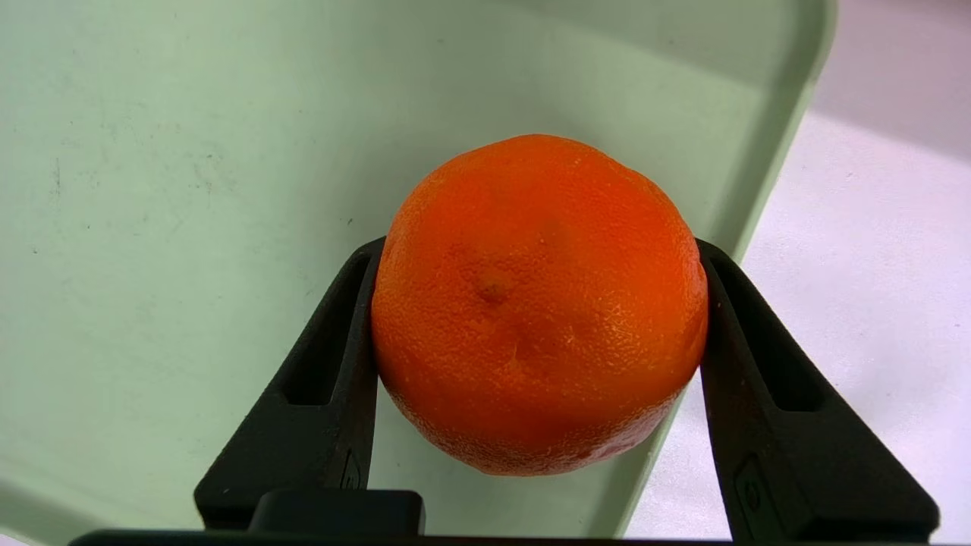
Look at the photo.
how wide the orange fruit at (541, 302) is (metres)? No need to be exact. Something like 0.06 metres.
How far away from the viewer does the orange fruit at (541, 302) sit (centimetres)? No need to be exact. Roughly 8 centimetres.
